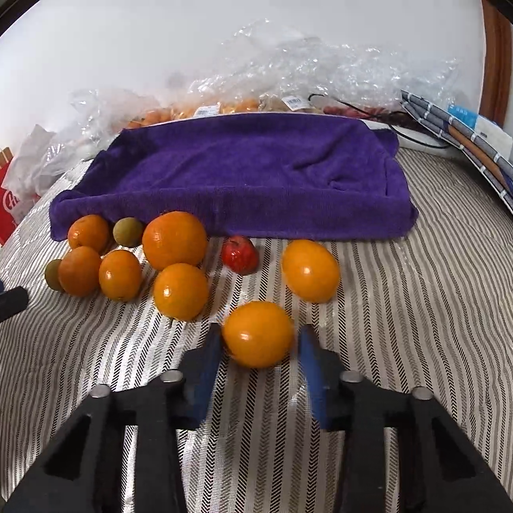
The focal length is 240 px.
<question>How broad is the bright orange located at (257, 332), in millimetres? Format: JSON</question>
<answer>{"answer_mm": 33}</answer>
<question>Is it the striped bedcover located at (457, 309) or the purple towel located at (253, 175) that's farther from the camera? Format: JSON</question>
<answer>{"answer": "purple towel"}</answer>
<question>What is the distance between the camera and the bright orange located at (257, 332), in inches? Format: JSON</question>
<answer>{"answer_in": 4.2}</answer>
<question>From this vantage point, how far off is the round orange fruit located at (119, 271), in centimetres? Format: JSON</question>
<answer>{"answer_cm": 13.6}</answer>
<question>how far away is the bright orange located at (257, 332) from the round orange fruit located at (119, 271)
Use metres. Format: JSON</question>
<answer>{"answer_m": 0.097}</answer>
